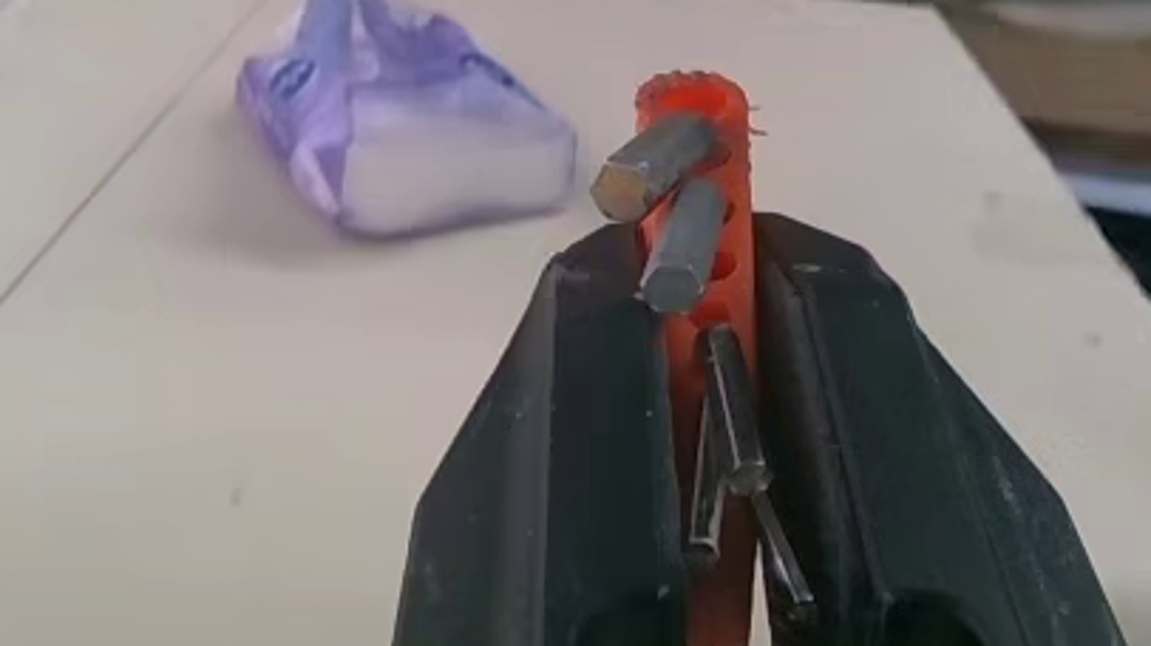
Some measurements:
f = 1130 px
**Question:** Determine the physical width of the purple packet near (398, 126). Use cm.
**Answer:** about 9.9cm

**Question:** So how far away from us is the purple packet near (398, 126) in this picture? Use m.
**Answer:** about 0.379m

